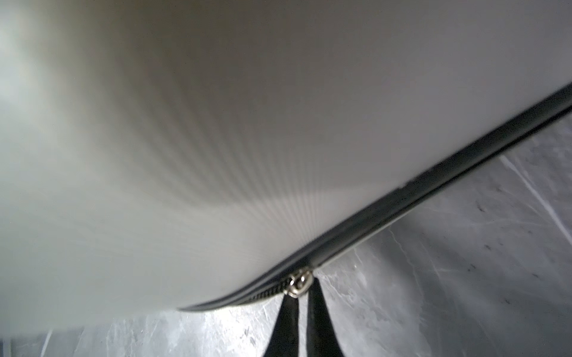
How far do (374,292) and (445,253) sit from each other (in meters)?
0.064

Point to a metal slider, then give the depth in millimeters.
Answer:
[298, 284], 97 millimeters

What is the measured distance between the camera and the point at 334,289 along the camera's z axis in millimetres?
169

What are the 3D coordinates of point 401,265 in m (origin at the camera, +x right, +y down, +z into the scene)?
(0.084, 0.072, 0.164)

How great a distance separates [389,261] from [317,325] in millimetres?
121

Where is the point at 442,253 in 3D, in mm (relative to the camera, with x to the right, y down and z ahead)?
(115, 61, 160)

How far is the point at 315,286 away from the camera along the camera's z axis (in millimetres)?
89

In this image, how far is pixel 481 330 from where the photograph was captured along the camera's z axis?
0.451 ft

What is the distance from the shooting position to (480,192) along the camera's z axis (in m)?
0.169

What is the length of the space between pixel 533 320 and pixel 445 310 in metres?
0.051

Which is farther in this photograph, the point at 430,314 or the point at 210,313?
the point at 210,313

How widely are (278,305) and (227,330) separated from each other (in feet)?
0.170

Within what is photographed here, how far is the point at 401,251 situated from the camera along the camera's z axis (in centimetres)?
16.7

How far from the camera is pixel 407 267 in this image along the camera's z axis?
16.2cm

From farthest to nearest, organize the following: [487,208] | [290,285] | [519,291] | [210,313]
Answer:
1. [210,313]
2. [487,208]
3. [519,291]
4. [290,285]

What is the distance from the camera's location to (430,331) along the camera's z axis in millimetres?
144

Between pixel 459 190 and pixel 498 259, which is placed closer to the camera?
pixel 498 259

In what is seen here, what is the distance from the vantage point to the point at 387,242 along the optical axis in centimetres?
17.3
